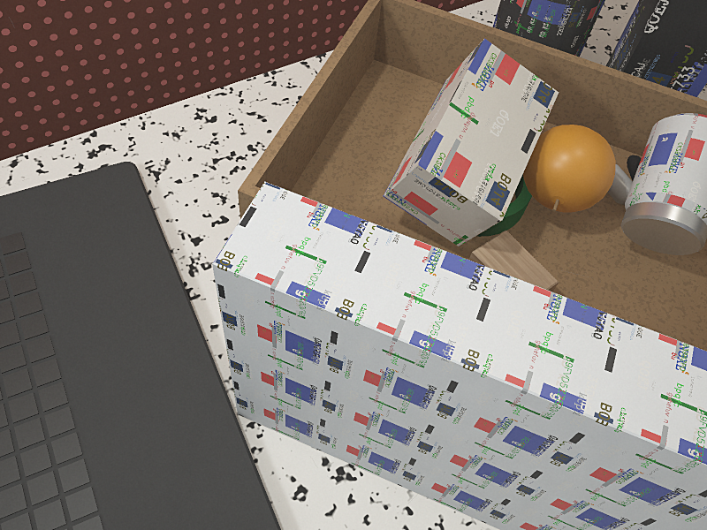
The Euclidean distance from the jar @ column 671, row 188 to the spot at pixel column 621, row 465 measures 0.270 meters.
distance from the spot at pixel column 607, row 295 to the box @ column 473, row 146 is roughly 0.170 meters
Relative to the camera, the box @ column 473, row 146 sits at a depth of 0.493 meters.
